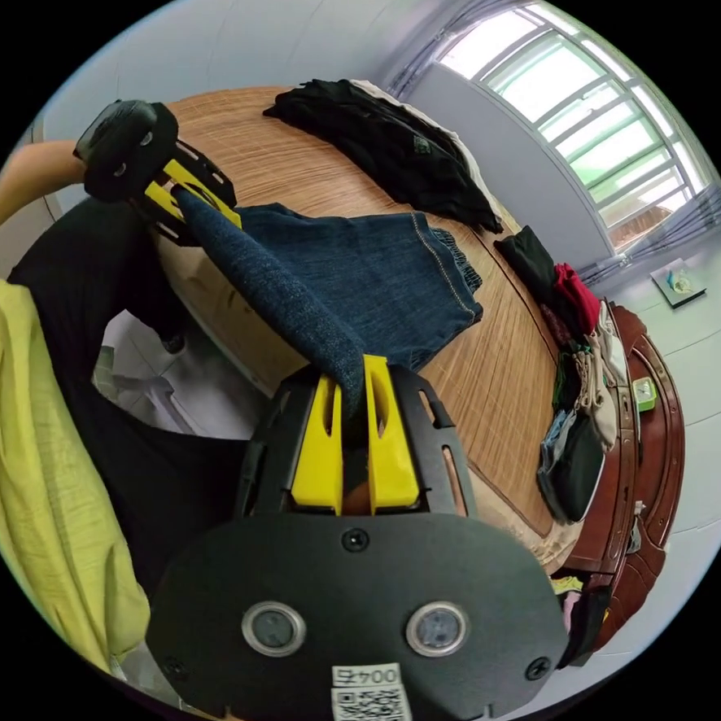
Prompt: Please tell me the depth of the point at [157, 412] as seen from the camera.
(A) 62.2 centimetres
(B) 87.4 centimetres
Response: (A)

Prompt: I need to know: is the point at [518, 526] nearer the camera than the point at [477, 220] is?
(A) Yes
(B) No
Response: (A)

Prompt: camera to the point at [483, 392] distance pls
(A) 60.6 centimetres
(B) 89.3 centimetres
Response: (A)

